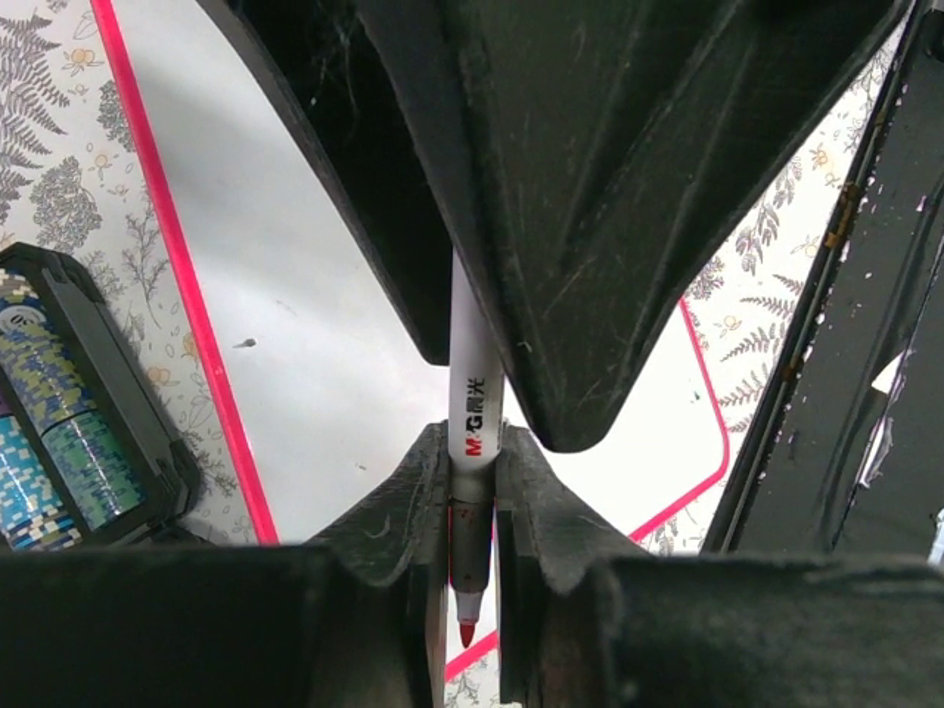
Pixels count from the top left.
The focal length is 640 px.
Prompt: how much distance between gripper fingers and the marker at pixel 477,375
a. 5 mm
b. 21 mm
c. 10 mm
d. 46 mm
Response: d.

